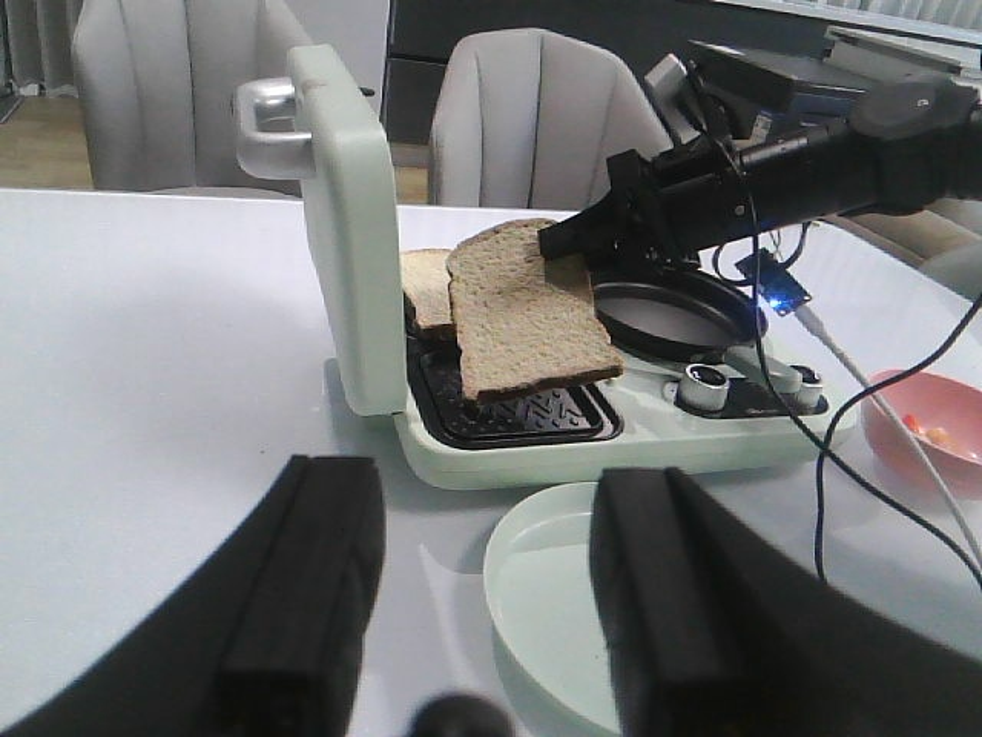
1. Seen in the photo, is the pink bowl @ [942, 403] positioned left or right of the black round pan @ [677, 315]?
right
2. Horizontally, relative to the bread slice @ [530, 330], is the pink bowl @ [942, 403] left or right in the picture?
right
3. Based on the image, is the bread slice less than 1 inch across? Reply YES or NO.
NO.
